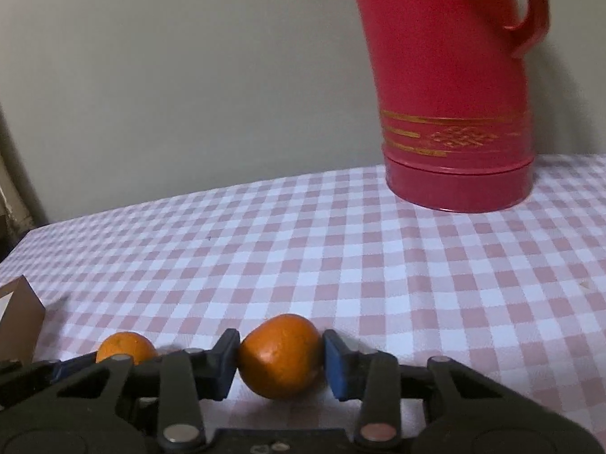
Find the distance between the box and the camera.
0.209 meters
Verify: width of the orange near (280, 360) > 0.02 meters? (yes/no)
yes
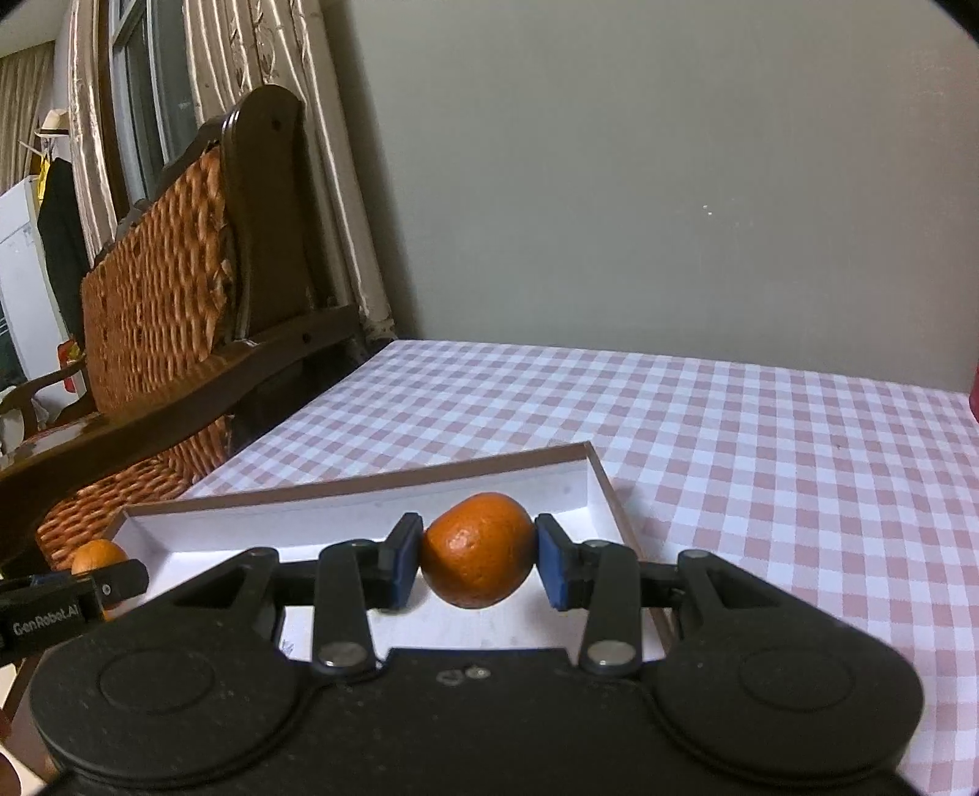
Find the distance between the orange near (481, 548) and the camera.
0.122 meters
